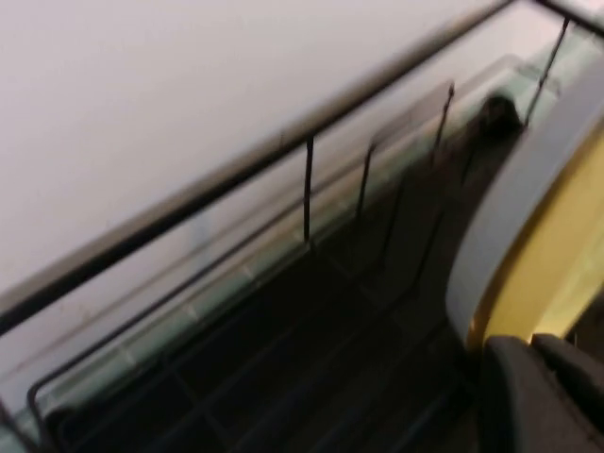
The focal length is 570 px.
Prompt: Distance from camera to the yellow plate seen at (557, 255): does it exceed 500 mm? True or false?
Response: False.

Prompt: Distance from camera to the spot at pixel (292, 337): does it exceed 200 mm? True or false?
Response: True.

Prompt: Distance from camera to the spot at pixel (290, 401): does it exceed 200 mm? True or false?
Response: True.

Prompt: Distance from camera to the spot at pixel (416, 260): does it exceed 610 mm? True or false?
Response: False.

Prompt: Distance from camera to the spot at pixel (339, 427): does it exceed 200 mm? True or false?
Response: True.

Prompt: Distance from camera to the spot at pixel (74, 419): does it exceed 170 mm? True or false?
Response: True.

